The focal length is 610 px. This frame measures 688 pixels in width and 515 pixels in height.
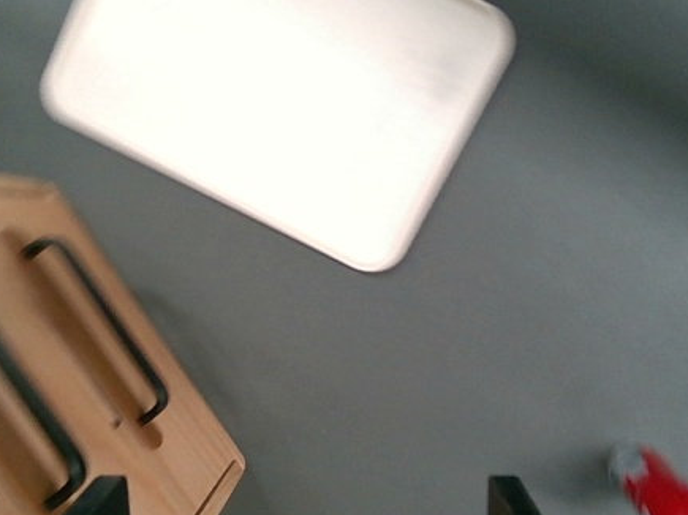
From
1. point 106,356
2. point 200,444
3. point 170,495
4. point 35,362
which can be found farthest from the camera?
point 200,444

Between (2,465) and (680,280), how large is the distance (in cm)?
56.4

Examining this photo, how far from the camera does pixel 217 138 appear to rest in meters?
0.59

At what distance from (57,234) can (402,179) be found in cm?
31.9

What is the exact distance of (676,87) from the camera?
1.827ft

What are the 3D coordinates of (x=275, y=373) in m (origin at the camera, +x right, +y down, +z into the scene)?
(-0.067, 0.115, 0.598)

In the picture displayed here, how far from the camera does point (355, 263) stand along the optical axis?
586 mm

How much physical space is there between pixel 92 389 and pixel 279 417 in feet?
0.68

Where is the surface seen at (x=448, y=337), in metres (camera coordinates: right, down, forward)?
(0.100, 0.077, 0.584)

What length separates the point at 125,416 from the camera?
46.7 cm

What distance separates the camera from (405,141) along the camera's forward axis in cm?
57.6

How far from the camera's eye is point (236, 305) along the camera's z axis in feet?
1.96

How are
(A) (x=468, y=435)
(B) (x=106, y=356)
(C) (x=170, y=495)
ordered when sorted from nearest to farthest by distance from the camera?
(C) (x=170, y=495) < (B) (x=106, y=356) < (A) (x=468, y=435)

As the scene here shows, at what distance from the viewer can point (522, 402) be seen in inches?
22.98

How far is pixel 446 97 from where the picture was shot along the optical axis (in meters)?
0.57

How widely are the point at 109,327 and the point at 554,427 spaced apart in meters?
0.42

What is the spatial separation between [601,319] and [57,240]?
49.2 centimetres

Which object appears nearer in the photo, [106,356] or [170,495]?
[170,495]

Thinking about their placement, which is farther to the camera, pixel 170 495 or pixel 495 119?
pixel 495 119

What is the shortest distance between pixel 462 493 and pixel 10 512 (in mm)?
418

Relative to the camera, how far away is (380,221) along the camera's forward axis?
58.3 cm

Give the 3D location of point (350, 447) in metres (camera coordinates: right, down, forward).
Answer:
(0.006, 0.189, 0.597)

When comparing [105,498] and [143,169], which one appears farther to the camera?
[143,169]
